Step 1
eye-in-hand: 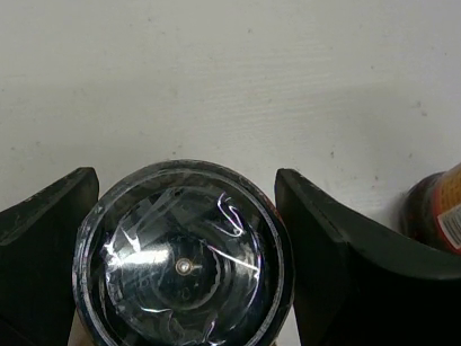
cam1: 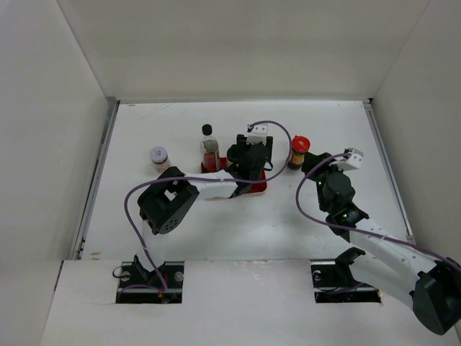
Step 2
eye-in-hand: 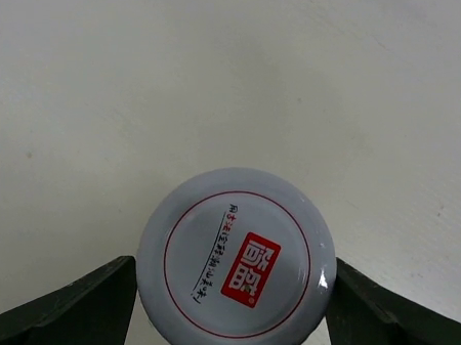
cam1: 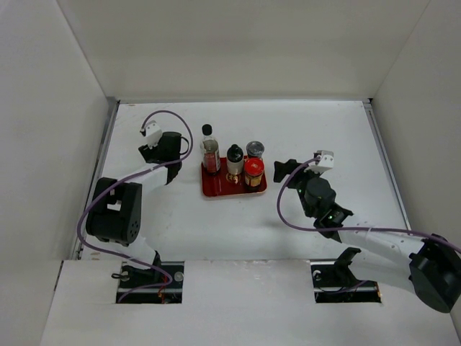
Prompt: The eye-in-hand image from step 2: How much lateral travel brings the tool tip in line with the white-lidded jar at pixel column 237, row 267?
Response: 0.4 centimetres right

